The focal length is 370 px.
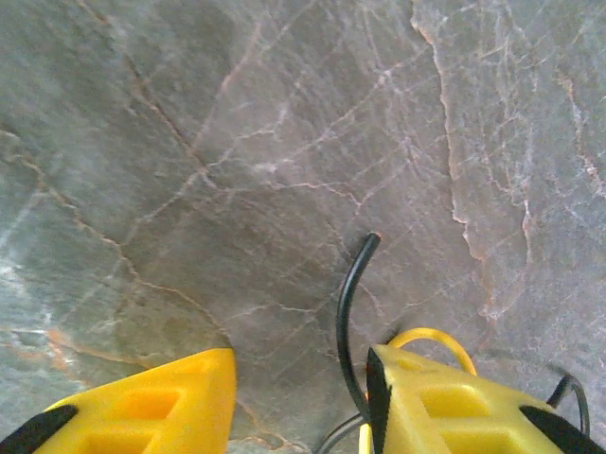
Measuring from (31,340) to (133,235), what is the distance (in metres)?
0.029

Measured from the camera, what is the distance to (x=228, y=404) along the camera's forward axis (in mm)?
85

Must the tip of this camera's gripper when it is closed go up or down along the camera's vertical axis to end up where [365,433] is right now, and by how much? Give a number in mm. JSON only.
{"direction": "down", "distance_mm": 32}

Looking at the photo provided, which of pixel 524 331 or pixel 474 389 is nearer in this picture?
pixel 474 389

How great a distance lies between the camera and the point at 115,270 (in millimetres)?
73

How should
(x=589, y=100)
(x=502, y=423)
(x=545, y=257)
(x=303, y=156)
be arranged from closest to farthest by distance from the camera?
(x=502, y=423) < (x=303, y=156) < (x=589, y=100) < (x=545, y=257)

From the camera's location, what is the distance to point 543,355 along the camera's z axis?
0.144 m

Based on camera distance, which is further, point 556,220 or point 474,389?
point 556,220

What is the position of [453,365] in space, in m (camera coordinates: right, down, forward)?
(0.053, 0.047, 0.126)

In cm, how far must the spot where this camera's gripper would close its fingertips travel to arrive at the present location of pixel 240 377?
1.7

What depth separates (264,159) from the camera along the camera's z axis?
0.247ft

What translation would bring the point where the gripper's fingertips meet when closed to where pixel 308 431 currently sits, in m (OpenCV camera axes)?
(0.002, 0.027, 0.019)

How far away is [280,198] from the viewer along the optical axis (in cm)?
8.0

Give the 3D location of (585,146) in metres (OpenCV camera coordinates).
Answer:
(0.083, -0.024, 0.107)

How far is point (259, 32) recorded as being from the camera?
66 millimetres

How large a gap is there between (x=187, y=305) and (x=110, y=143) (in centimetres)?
3.7

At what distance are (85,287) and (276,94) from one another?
0.173 feet

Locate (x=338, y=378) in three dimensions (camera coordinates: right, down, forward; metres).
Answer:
(0.012, 0.044, 0.108)

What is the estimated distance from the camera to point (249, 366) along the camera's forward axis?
0.310 feet

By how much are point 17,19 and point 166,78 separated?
21 millimetres

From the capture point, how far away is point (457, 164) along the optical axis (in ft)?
0.305

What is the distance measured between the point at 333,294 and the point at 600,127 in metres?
0.091

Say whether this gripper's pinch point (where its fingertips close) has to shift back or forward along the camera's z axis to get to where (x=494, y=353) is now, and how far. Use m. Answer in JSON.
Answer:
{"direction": "forward", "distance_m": 0.038}

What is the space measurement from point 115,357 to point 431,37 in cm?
9.7

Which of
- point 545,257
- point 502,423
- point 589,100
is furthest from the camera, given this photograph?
point 545,257

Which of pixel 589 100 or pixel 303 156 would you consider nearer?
pixel 303 156

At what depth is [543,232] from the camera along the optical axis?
11.5 cm
